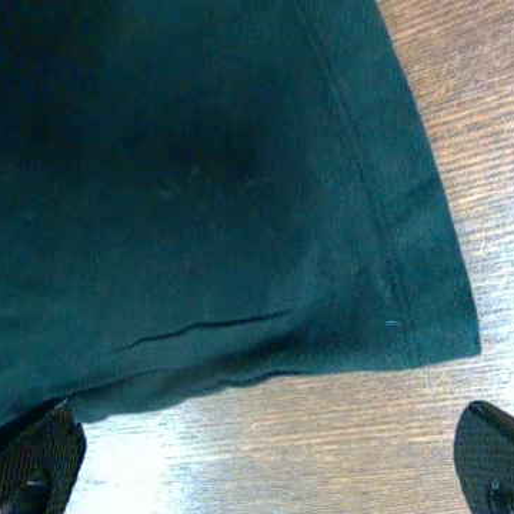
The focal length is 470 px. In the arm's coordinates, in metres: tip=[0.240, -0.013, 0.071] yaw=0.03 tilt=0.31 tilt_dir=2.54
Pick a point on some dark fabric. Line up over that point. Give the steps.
Dark fabric: at (133, 226)
Spot straight below the gripper: (323, 297)
Gap right in the picture ≈ -0.075 m
Gap up in the picture ≈ 0.022 m
Picture right, in the arm's axes = (cos(yaw), sin(yaw)) = (cos(0.03), sin(0.03)) = (1.000, 0.030)
Picture up, in the arm's axes = (-sin(yaw), cos(yaw)) = (-0.030, 1.000)
Move = gap right * picture right + gap up * picture up = -0.075 * (1.000, 0.030) + 0.022 * (-0.030, 1.000) = (-0.076, 0.020) m
Goal = tip + move = (0.240, -0.013) + (-0.076, 0.020) = (0.164, 0.007) m
Length of the move = sqrt((-0.076)^2 + 0.020^2) = 0.079 m
Lined up already (within 0.02 m)? 0.079 >= 0.02, so no
